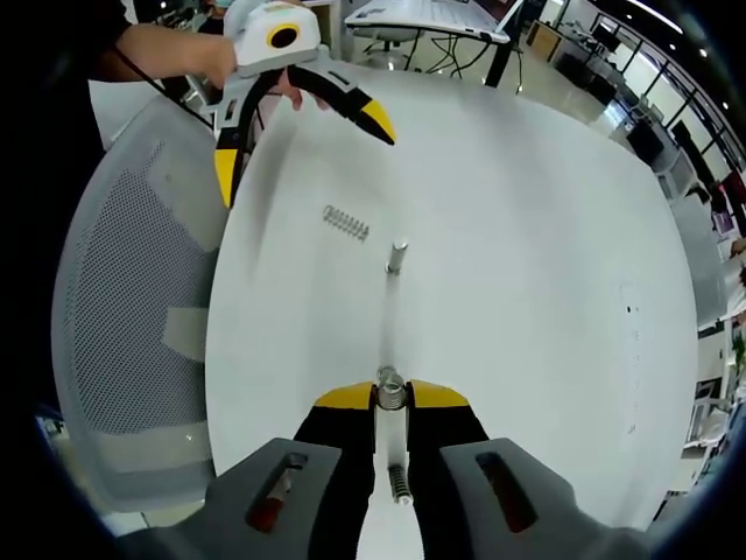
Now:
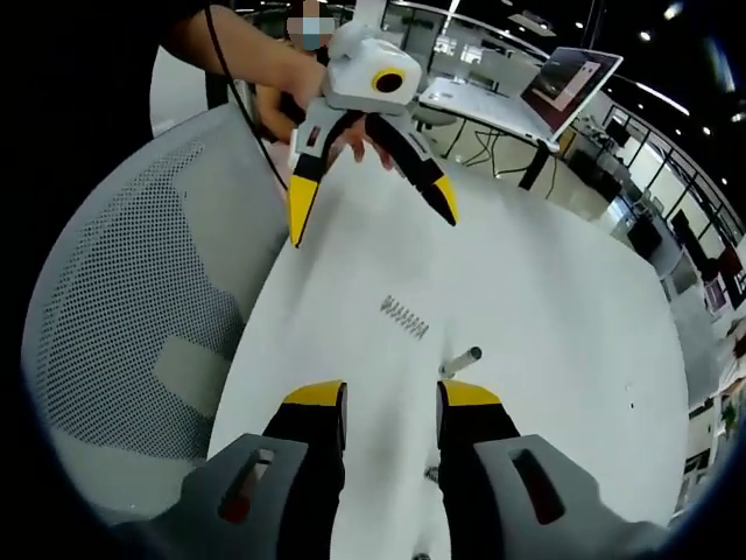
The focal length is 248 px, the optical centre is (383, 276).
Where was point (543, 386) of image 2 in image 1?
[512, 281]
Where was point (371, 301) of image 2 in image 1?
[315, 216]
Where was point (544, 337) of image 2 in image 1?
[511, 229]
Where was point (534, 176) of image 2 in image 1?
[499, 73]
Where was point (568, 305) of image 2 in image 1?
[541, 196]
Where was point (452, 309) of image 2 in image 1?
[399, 209]
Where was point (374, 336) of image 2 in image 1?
[322, 247]
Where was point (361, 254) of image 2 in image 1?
[307, 178]
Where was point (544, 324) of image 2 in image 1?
[510, 216]
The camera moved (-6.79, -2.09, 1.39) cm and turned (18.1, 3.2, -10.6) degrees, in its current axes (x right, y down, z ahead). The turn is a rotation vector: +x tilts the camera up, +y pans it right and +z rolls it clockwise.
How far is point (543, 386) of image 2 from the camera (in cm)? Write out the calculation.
Same point in image 1: (512, 281)
Lens distortion: too large to triangulate
Estimated depth ≈ 22.3 cm
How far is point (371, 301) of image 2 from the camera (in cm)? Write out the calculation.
Same point in image 1: (315, 216)
Lens distortion: small
Corrected for the turn = (315, 216) rotated by (-18.1, -3.2, 10.6) degrees = (307, 282)
Disparity in x = 307 − 371 = -64 px
Pixels from centre = 307 − 383 = -76 px
Depth = (focal length × move right − pixels from centre × move ahead) ÷ disparity = (248 × (-6.79) − (-76) × 1.39) ÷ (-64) = (-1683.92 − (-105.64)) ÷ (-64) = -1578.28 ÷ (-64) = 24.7 cm
